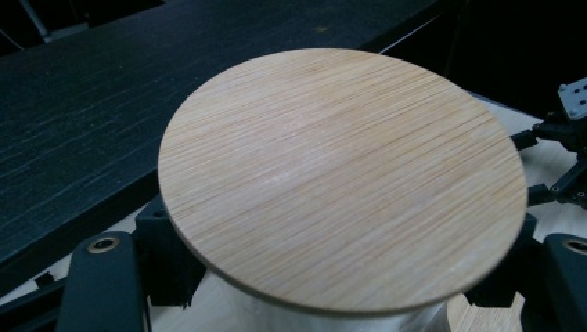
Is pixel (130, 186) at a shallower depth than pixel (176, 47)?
Yes.
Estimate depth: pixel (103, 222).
11.9 centimetres.
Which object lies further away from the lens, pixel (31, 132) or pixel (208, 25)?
Pixel (208, 25).
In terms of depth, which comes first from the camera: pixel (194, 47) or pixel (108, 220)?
Pixel (108, 220).
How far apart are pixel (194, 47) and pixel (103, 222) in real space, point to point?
13.9 centimetres.
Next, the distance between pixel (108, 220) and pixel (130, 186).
1.6 centimetres.
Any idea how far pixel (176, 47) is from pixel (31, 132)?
10.3 centimetres.
